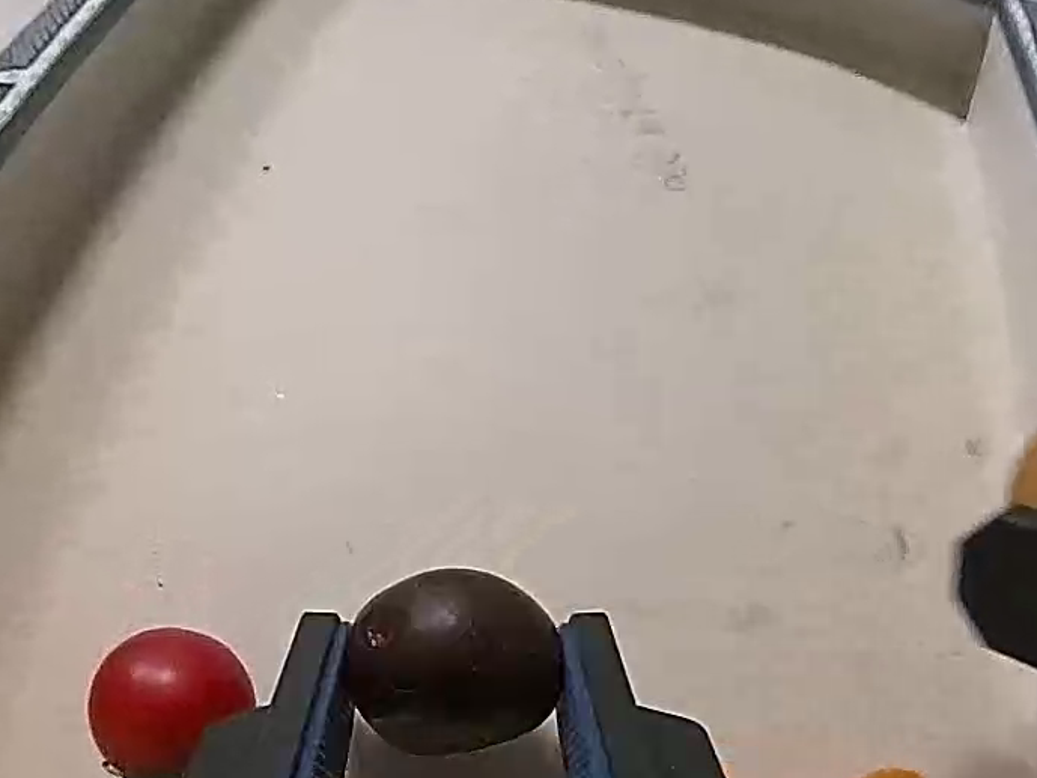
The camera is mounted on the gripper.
Scanning sideways across the image, starting from which edge, right or left, would the red cherry tomato at pixel (169, 695) turn up later? right
A tray lid slides in from the camera's right side. Which is hidden first: the dark purple plum or the red cherry tomato at pixel (169, 695)? the dark purple plum
